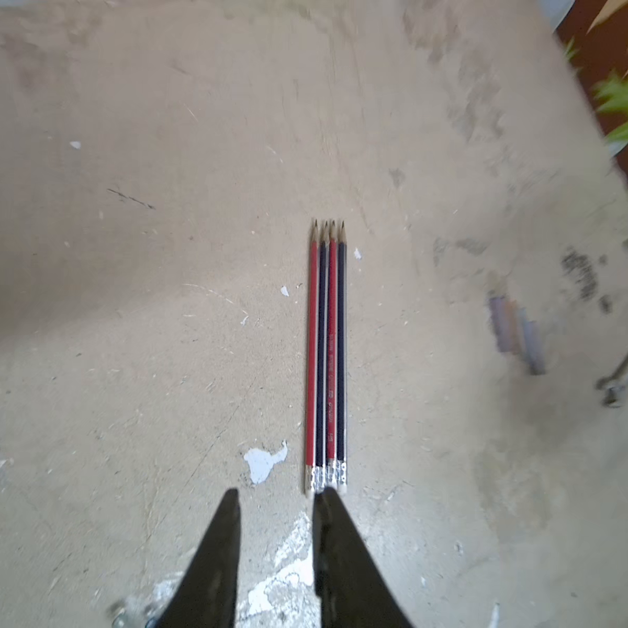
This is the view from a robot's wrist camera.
Prompt: Report fingertip-to-wrench at (615, 384) range. Round it. Reply in plain English.
Response: Straight-line range from the fingertips to the wrench at (615, 384): 17 in.

Prompt: Forward gap along the gripper's axis between gripper tips and the red pencil at (311, 446)? Round it. Use a full sentence.
Response: The along-axis distance from the fingertips to the red pencil at (311, 446) works out to 4 in.

Prompt: do i go right to grab the red pencil at (311, 446)? (Y/N)
Response: Y.

